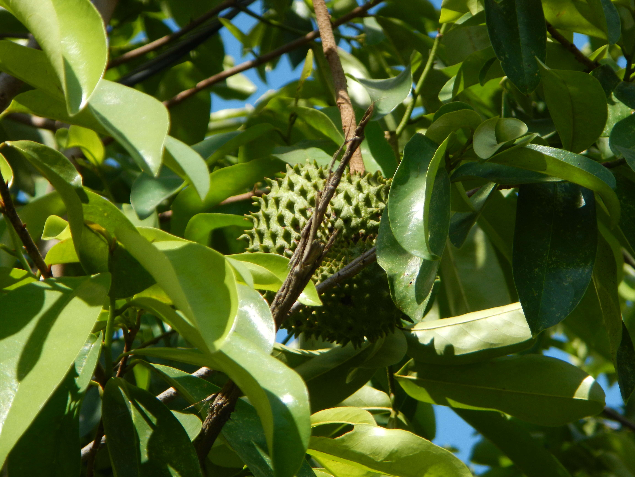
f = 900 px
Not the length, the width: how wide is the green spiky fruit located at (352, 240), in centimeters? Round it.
Edge to edge, the green spiky fruit located at (352, 240) spans 10 cm.
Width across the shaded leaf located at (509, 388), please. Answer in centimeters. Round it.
A grasp on the shaded leaf located at (509, 388) requires a jaw opening of about 4 cm.
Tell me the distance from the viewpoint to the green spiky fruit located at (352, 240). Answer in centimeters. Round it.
The camera is separated from the green spiky fruit located at (352, 240) by 68 cm.
